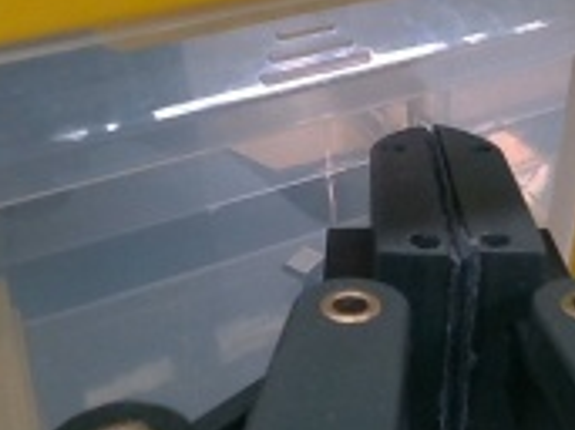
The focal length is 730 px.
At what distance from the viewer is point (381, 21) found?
3.49 inches

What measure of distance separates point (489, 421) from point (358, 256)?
0.98 inches

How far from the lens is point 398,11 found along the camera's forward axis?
88mm

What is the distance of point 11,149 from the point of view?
0.081m

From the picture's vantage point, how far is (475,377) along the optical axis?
85 millimetres

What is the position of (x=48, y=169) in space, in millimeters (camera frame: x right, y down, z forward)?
(-25, -5, 80)

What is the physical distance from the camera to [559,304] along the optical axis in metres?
0.074

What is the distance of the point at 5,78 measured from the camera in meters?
0.076

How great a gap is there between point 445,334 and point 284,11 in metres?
0.041

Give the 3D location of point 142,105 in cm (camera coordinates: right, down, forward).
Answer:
(-1.6, -1.3, 8.5)

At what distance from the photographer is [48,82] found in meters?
0.078

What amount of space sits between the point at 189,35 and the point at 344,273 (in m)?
0.034

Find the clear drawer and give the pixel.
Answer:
(146, 162)

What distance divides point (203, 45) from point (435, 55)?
0.102 feet

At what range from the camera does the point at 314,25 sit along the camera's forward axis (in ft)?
0.281
